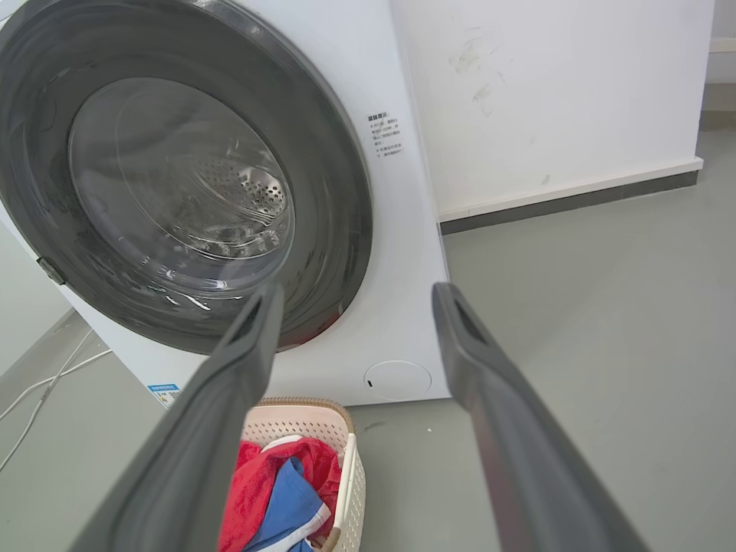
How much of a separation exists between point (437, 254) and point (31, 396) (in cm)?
130.3

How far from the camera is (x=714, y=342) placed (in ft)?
2.137

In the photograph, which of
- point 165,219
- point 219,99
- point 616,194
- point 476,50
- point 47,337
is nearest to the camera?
point 219,99

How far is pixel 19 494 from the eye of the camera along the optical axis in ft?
2.553

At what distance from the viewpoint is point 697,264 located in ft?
2.614

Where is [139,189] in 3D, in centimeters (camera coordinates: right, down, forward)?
(-31.8, -12.0, 50.7)

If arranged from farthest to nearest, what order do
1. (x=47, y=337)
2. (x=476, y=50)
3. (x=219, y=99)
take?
(x=47, y=337), (x=476, y=50), (x=219, y=99)

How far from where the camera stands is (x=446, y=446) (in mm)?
635

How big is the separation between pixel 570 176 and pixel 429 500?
86.9 centimetres

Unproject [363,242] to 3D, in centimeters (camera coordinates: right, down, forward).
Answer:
(-0.7, -3.8, 43.3)

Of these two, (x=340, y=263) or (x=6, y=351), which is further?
(x=6, y=351)

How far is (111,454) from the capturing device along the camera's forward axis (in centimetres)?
80.7

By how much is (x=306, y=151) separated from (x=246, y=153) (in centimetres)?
11.2

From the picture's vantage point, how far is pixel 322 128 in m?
0.363

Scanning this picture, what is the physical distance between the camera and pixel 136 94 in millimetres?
399

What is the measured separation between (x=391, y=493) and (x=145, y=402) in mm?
670

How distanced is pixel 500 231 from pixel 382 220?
0.718m

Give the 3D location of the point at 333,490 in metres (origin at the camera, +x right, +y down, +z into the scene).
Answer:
(-0.051, 0.309, 0.545)

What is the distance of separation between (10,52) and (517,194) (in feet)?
3.431

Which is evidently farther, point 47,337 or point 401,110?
point 47,337

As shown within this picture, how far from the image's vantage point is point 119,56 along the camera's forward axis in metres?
0.355

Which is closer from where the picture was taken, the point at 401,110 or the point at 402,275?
the point at 401,110

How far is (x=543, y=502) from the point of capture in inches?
2.32
